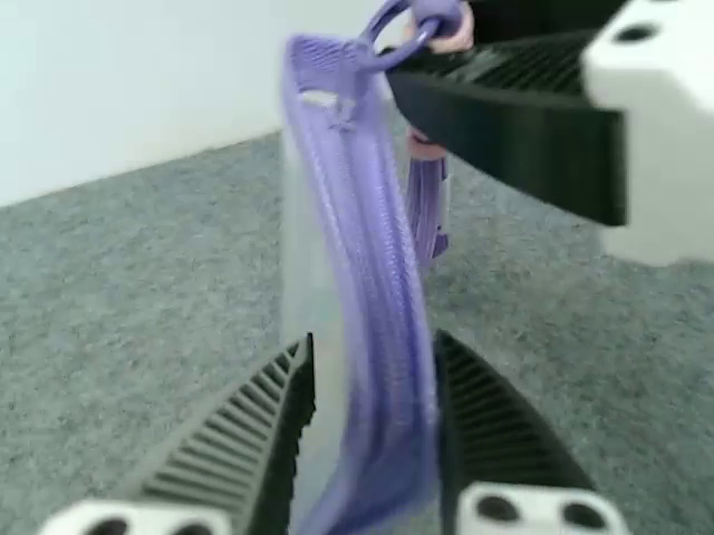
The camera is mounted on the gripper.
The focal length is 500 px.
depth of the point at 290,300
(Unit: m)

The depth is 0.371 m.

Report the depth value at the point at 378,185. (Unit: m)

That's 0.132 m.

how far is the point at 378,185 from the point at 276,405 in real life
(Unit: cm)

6.3 cm or so.

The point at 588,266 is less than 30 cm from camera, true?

no

